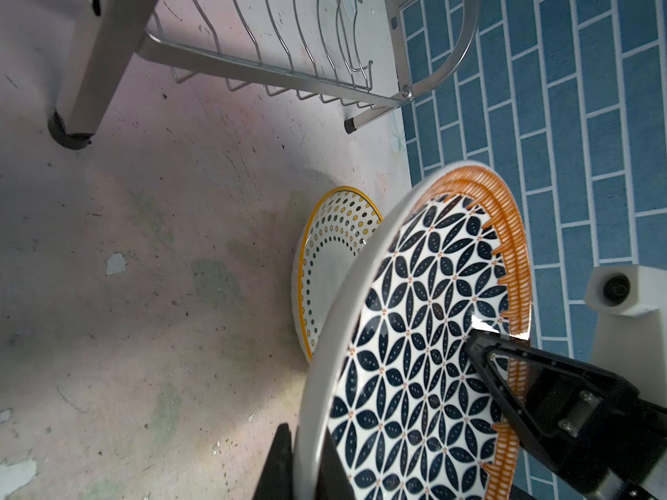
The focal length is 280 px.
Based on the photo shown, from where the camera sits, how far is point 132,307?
0.142 meters

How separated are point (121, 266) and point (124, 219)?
0.025 m

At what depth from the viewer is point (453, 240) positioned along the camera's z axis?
0.580 ft

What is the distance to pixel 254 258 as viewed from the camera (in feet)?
0.717

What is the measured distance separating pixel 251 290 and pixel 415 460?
0.151 metres

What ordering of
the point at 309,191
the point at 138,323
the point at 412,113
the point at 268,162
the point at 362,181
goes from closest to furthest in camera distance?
the point at 138,323
the point at 268,162
the point at 309,191
the point at 362,181
the point at 412,113

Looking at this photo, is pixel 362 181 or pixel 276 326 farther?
pixel 362 181

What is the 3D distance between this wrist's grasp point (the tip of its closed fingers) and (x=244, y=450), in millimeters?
139

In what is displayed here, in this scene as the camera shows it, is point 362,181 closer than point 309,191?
No

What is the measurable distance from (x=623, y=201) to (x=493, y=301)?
17.61 inches

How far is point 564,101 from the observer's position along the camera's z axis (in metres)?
0.508

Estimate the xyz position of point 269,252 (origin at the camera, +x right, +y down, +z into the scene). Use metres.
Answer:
(-0.056, 0.003, 0.234)

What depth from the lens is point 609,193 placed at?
49.7 centimetres

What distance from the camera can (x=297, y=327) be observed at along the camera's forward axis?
0.723ft

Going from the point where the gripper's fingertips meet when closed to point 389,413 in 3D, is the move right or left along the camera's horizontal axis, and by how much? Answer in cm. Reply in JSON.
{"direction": "right", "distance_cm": 4.1}

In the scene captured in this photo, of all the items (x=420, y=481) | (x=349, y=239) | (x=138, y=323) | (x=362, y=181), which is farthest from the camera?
(x=362, y=181)

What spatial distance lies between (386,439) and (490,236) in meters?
0.133

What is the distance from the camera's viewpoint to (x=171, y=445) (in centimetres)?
15.0

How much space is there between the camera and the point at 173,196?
0.554 feet

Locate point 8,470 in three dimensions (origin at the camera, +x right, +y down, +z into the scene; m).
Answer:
(-0.134, 0.085, 0.095)

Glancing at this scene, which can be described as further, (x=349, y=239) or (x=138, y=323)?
(x=349, y=239)

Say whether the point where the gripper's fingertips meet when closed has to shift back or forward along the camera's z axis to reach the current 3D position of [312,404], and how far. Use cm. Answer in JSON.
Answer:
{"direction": "back", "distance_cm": 2.3}

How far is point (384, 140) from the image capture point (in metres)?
0.486

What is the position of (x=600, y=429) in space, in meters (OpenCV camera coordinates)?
(0.146, 0.093, 0.168)

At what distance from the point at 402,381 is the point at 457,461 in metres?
0.075

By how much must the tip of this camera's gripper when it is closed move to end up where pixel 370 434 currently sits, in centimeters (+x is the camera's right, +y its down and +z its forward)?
(2.9, 3.3, 5.1)

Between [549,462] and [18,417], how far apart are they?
27.0 centimetres
